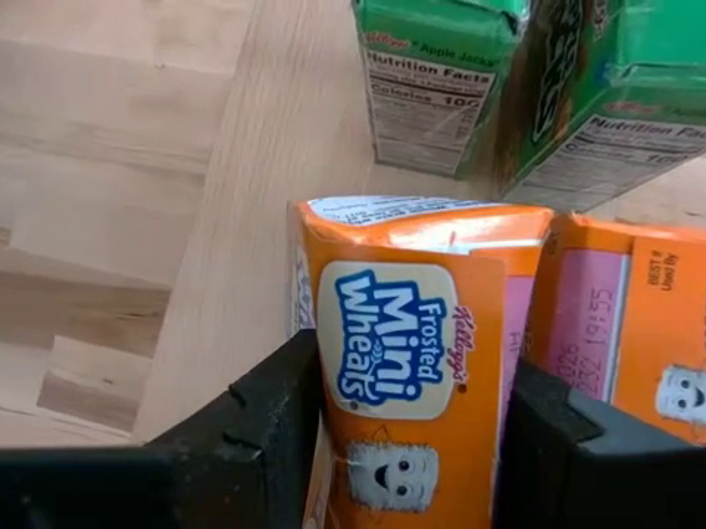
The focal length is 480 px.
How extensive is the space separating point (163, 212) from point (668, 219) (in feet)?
0.938

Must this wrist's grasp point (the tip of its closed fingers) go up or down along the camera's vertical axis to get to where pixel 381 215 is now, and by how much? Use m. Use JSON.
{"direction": "up", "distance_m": 0.027}

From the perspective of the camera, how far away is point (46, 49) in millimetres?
306

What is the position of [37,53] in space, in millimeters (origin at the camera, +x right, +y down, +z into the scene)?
(-206, -138, 306)

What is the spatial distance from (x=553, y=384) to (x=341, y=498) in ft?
0.128

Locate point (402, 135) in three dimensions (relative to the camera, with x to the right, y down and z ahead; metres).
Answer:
(0.019, -0.050, 0.185)

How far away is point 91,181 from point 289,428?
0.921 ft

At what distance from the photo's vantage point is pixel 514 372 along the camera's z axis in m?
0.075

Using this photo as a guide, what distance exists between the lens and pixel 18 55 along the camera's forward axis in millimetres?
307

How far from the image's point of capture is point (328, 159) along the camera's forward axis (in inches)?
9.48

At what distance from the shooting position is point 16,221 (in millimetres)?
295

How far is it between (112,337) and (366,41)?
0.237 meters

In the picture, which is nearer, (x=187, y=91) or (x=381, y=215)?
(x=381, y=215)

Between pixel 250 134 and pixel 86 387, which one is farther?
pixel 86 387

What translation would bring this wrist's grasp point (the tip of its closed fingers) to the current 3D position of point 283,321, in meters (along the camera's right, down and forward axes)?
(-0.043, 0.009, 0.124)

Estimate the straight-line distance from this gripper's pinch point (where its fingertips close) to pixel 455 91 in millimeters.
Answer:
78

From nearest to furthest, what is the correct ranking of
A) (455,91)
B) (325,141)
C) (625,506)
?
(625,506) → (455,91) → (325,141)

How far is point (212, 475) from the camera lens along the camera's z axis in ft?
0.137

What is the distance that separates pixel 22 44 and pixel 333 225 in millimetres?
345

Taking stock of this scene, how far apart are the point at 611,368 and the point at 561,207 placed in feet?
0.430

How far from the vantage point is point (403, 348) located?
0.237ft

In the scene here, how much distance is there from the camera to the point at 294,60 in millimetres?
248

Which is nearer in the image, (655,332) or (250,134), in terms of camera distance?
(655,332)

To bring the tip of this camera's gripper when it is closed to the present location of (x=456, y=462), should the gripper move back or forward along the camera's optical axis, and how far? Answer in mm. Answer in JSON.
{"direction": "back", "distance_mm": 35}

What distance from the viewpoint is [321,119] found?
24.4 cm

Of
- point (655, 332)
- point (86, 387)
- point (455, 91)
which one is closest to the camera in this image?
point (655, 332)

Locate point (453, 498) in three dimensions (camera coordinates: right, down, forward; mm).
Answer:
(16, 37, 75)
